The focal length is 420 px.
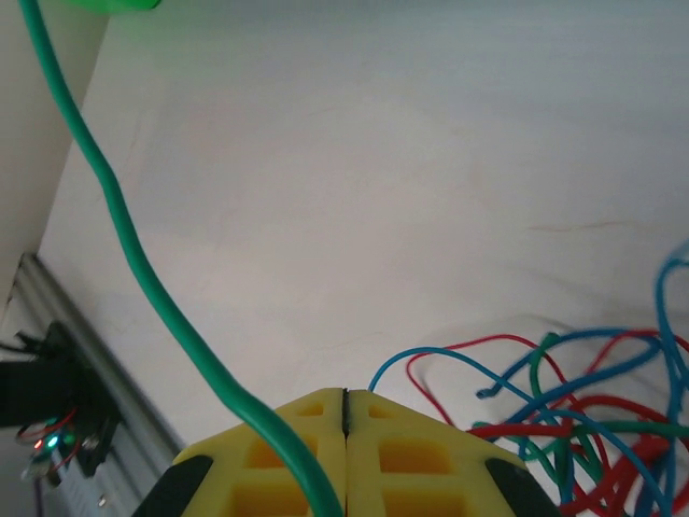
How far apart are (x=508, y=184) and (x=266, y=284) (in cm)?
16.2

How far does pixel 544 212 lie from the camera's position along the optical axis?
177 mm

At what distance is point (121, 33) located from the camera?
52.7cm

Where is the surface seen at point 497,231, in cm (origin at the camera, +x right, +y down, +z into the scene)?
(7.0, -1.2, 18.9)

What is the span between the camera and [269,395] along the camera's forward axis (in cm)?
26.1

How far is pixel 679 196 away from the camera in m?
0.149

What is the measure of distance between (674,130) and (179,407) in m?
0.337

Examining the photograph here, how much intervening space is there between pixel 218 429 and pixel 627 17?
1.032 feet

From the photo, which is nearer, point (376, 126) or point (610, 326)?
point (610, 326)

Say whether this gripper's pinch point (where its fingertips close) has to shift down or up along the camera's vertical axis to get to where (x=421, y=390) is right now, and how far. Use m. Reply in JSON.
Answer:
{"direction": "down", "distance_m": 0.029}

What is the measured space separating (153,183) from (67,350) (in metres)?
0.207

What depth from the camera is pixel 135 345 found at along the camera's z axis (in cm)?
37.7

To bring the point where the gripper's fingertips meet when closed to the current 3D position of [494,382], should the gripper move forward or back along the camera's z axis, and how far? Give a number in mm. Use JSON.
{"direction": "forward", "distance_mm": 85}

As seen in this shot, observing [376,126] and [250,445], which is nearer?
[250,445]

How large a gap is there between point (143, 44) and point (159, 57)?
5.5cm

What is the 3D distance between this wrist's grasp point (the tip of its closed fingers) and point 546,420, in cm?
10.5

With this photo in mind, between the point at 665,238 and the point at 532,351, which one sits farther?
the point at 532,351

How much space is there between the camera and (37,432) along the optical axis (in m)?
0.410

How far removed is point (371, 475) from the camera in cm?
5.9

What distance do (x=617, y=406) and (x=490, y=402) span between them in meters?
0.047

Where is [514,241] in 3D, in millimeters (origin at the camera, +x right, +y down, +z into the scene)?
(75, -7, 184)

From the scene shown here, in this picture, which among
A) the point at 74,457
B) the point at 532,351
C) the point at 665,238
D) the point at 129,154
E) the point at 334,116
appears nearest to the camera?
the point at 665,238

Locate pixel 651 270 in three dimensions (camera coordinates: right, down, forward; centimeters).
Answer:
(11.2, 0.4, 15.1)

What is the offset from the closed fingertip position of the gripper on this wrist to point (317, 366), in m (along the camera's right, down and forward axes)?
(-0.016, 0.028, 0.147)

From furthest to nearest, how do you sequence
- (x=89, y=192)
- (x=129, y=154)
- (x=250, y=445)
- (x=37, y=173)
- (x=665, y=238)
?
(x=37, y=173) > (x=89, y=192) > (x=129, y=154) > (x=665, y=238) > (x=250, y=445)

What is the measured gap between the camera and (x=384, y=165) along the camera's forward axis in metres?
0.234

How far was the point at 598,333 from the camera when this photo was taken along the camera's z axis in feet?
0.517
